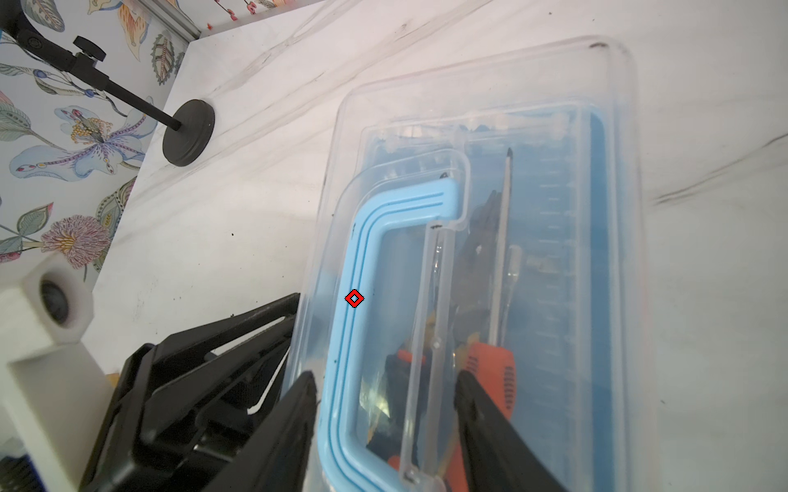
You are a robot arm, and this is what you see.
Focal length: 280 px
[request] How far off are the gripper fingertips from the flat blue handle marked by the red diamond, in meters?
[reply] 0.043 meters
